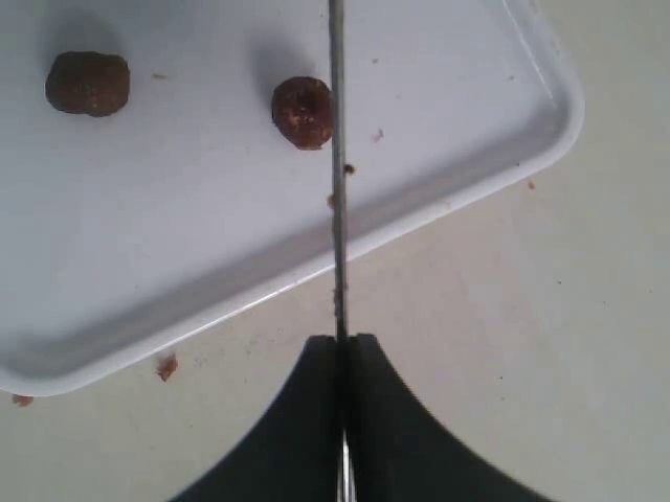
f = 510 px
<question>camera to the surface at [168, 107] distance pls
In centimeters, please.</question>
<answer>20.8</answer>
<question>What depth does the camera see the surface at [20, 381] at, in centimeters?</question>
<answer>18.3</answer>
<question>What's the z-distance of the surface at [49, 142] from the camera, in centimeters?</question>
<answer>20.1</answer>
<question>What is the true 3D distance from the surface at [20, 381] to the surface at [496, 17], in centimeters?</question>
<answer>23.9</answer>
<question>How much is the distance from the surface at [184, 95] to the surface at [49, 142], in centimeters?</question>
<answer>5.4</answer>
